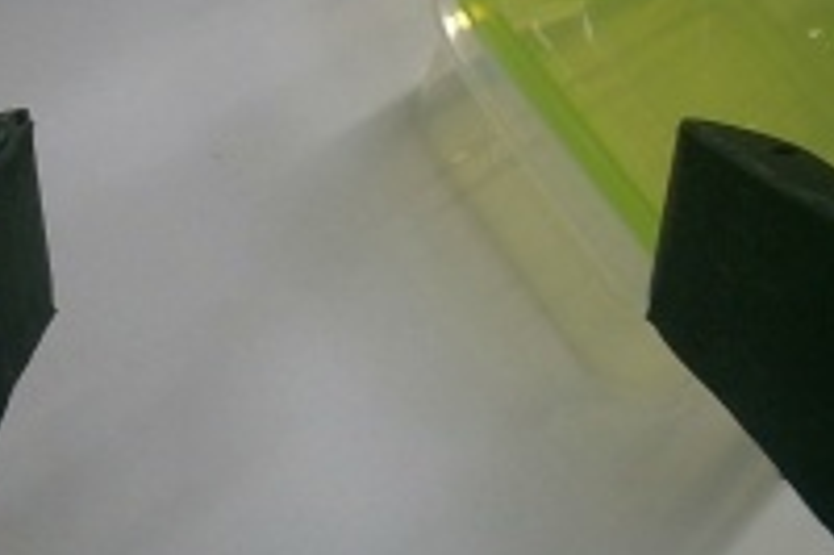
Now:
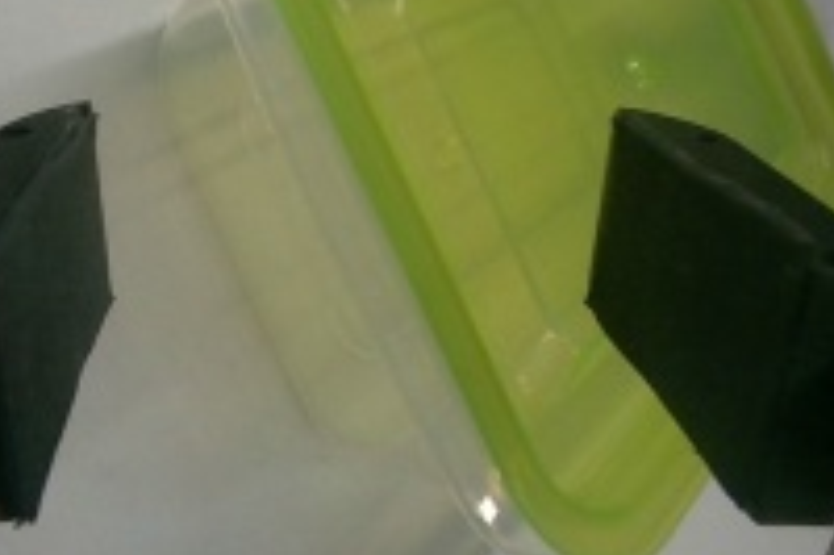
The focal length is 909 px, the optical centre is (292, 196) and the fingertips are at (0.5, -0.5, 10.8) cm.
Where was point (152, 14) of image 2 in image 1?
[408, 81]
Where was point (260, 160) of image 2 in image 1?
[512, 174]
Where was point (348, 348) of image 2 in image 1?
[615, 309]
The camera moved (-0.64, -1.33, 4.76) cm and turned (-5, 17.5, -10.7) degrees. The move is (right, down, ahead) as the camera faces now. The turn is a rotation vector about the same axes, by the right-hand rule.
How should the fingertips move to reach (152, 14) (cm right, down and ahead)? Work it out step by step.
Same point in image 1: (408, 81)
Lens distortion: small, but the parallax is too slight for a reliable depth
Depth by eye ≈ 15.8 cm
Right of the camera = (x − centre x) × depth / focal length = (152 − 292) × 15.8 / 909 = -2.4 cm
Down from the camera = (y − centre y) × depth / focal length = (14 − 196) × 15.8 / 909 = -3.2 cm
From the fingertips = (right, down, depth) − fingertips = (-2.4, -3.2, 15.8) − (0.5, -0.5, 10.8) = (-2.9, -2.7, 5.0) cm
Would the fingertips close on that exact spot? no
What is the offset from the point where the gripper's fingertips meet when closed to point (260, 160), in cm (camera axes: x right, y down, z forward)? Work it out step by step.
Same point in image 1: (512, 174)
Lens distortion: small
Without the rotation = (512, 174) rotated by (5, -17.5, 10.7) degrees = (239, 111)
Parallax in y = 111 − 160 = -49 px
Pixels from centre = 111 − 196 = -85 px
Depth = (focal length × move down − pixels from centre × move ahead) / parallax = (909 × (-1.33) − (-85) × 4.76) / (-49) = (-1208.97 − (-404.6)) / (-49) = -804.37 / (-49) = 16.4 cm
Right of the camera = (x − centre x) × depth / focal length = (260 − 292) × 16.4 / 909 = -0.6 cm
Down from the camera = (y − centre y) × depth / focal length = (160 − 196) × 16.4 / 909 = -0.6 cm
From the fingertips = (right, down, depth) − fingertips = (-0.6, -0.6, 16.4) − (0.5, -0.5, 10.8) = (-1.1, -0.1, 5.6) cm
Would the fingertips close on that exact spot? no
